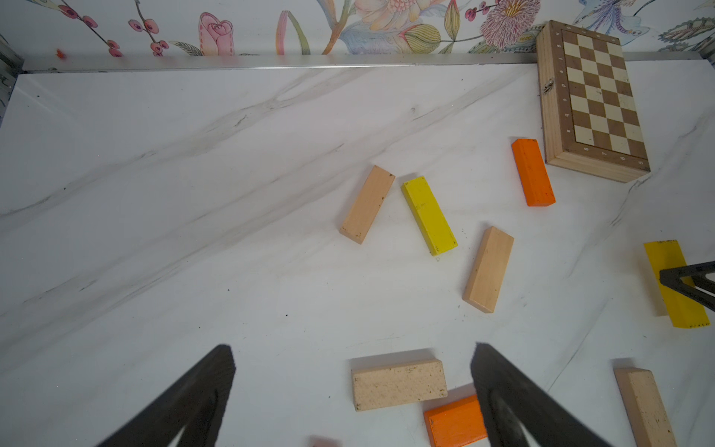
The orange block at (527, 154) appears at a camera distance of 33.5 cm.
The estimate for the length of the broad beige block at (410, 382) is 8.8 cm.
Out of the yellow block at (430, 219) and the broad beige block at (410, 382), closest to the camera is the broad beige block.
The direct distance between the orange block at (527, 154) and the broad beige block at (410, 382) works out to 30.3 cm.
